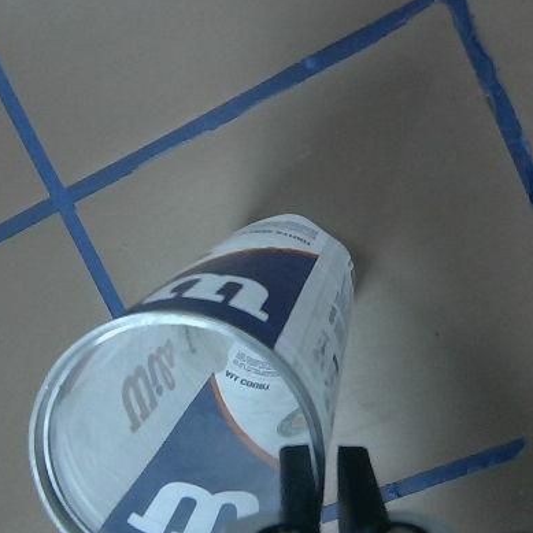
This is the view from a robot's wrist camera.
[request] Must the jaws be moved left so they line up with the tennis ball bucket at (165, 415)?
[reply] yep
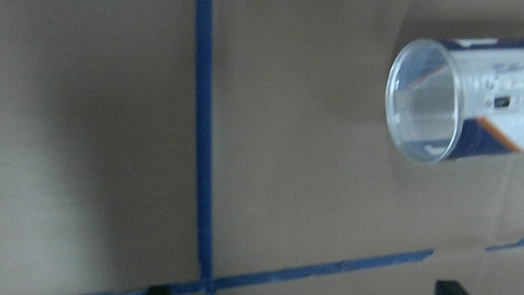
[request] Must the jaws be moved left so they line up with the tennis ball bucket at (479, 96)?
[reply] nope
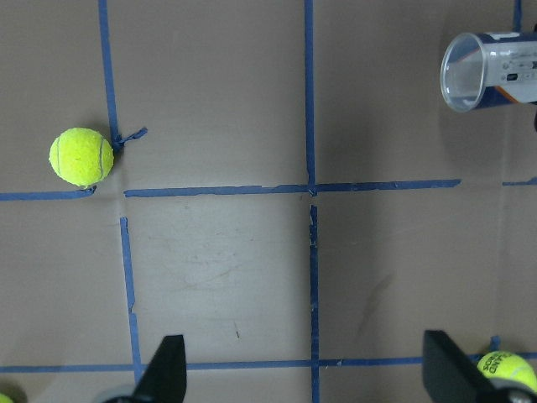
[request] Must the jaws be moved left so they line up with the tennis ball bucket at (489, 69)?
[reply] nope
